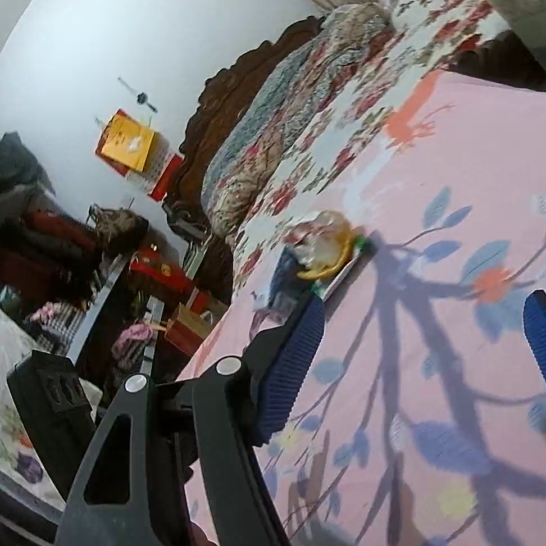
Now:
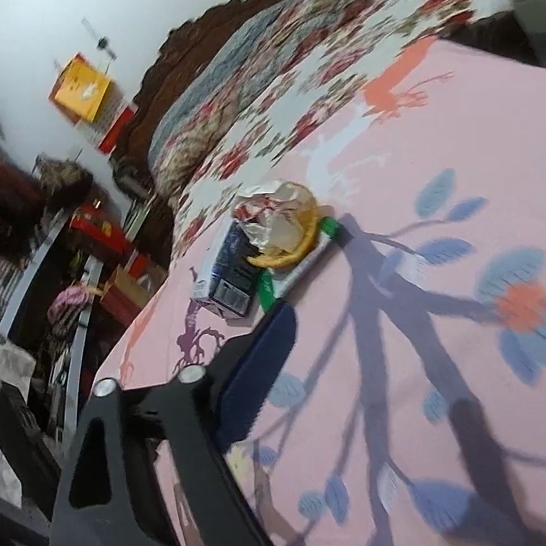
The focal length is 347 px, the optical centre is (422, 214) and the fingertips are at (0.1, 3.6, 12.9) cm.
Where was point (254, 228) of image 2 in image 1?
[301, 250]
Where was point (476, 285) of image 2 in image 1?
[461, 273]
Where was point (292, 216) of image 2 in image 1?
[331, 237]
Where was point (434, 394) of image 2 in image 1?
[430, 357]
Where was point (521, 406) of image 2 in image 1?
[487, 359]
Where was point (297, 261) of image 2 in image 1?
[337, 272]
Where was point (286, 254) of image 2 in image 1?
[328, 267]
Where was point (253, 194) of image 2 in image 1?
[298, 223]
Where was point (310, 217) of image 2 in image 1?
[346, 236]
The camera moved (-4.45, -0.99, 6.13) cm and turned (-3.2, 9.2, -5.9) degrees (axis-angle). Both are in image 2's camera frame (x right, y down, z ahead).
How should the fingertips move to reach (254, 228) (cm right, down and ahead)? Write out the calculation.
In image 1: (301, 250)
Lens distortion: too large to triangulate
Depth ≈ 27.2 cm
Right of the camera ≈ -14.4 cm
Down from the camera ≈ 1.2 cm
From the fingertips = (right, down, depth) - fingertips = (-14.4, 1.2, 27.2) - (0.1, 3.6, 12.9) = (-14.5, -2.4, 14.3) cm
Between the fingers? no
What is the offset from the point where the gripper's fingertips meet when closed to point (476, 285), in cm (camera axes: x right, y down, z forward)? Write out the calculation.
In image 1: (461, 273)
Lens distortion: small
Without the rotation = (461, 273) rotated by (3.2, -9.2, 5.9) degrees = (400, 254)
Disparity in x = 400 - 476 = -76 px
Pixels from centre = 400 - 422 = -22 px
Depth = (focal length · move right - pixels from centre · move ahead) / disparity = (347 · (-4.45) - (-22) · 6.13) / (-76) = (-1544.15 - (-134.86)) / (-76) = -1409.29 / (-76) = 18.5 cm
Right of the camera ≈ 3.0 cm
Down from the camera ≈ 3.9 cm
From the fingertips = (right, down, depth) - fingertips = (3.0, 3.9, 18.5) - (0.1, 3.6, 12.9) = (2.9, 0.3, 5.6) cm
Between the fingers? no
